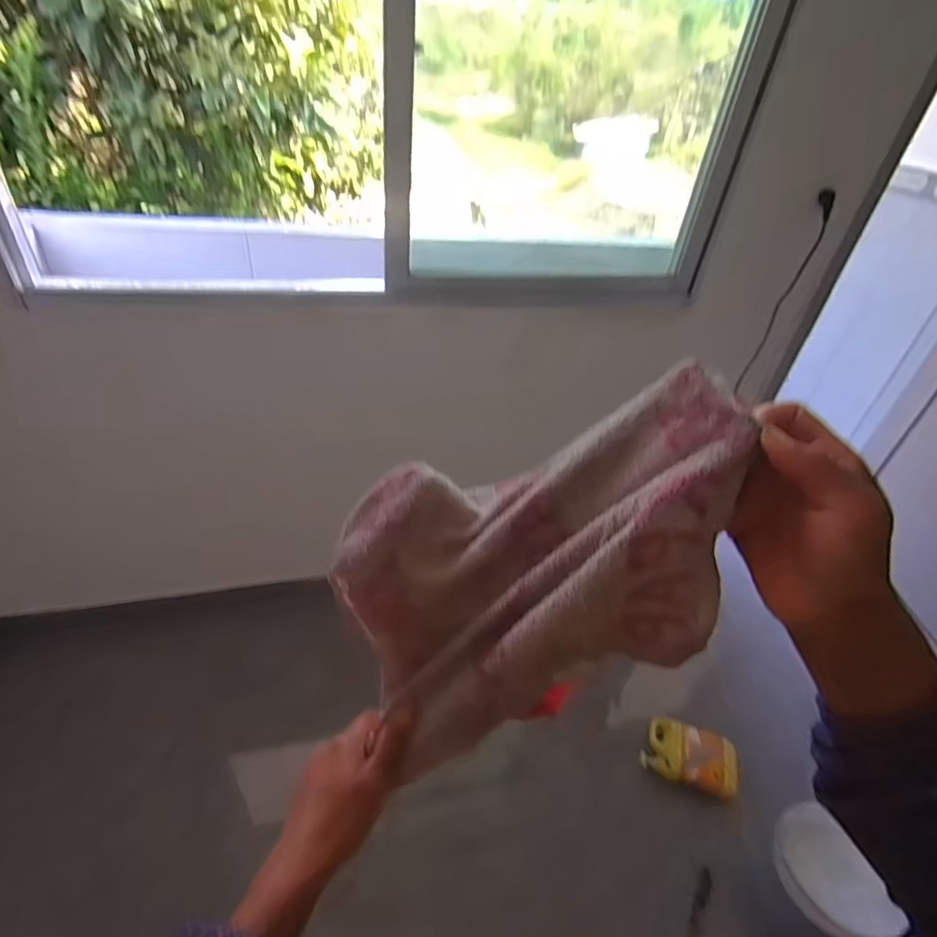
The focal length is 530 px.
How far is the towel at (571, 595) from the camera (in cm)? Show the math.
Endpoints: (334, 587), (757, 430)
True size ≈ 31.6 cm
Size in pixels = √((757 - 334)² + (587 - 430)²) = 451 px
Depth = focal length · true size / size in pixels = 530 · 31.6 / 451 = 37.1 cm
